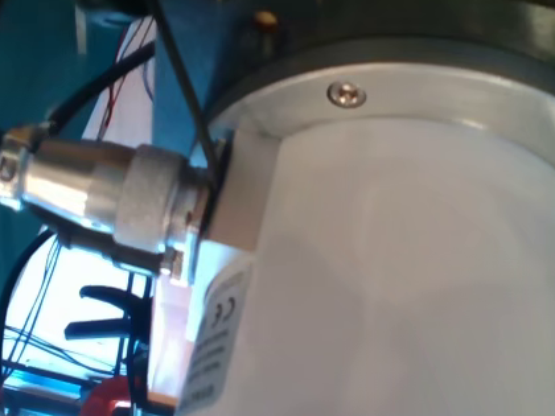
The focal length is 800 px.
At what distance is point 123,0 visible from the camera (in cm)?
17.3

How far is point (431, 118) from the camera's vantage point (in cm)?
17.8

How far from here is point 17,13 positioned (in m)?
1.225

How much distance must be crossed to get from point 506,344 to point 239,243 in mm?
59

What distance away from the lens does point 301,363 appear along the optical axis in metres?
0.146

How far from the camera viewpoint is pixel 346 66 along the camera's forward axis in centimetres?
17.4

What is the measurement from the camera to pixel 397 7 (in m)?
0.164

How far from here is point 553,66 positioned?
0.561 ft

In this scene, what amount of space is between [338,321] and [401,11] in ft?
0.209

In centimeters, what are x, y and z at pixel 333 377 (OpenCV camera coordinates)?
(1.0, 3.0, 14.3)

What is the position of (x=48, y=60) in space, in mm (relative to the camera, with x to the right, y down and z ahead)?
(-367, -237, 1287)

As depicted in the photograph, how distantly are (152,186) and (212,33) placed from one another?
0.037m

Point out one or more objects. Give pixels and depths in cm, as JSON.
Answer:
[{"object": "metal connector", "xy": [93, 190], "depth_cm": 18.6}, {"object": "white arm column", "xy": [394, 344], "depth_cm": 14.5}]

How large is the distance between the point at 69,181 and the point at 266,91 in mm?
50

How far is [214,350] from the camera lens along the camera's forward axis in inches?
6.36
